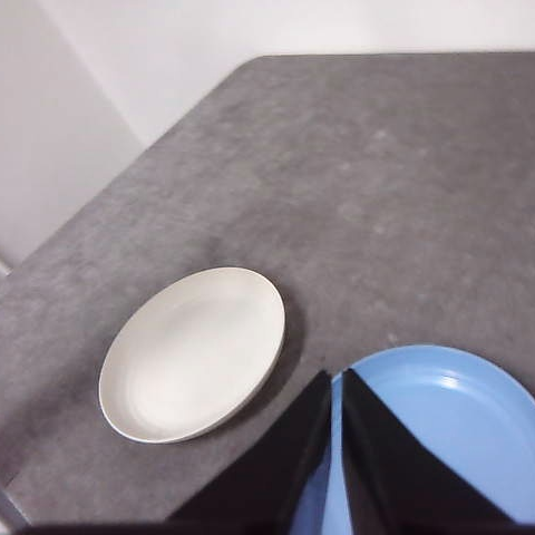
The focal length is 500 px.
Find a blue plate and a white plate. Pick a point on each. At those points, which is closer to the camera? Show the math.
Blue plate: pixel (459, 446), depth ≈ 37.2 cm
White plate: pixel (193, 353), depth ≈ 51.8 cm
Depths: 37.2 < 51.8
Closer: blue plate
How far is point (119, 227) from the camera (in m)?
0.729
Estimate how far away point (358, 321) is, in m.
0.480
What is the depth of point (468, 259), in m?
0.486
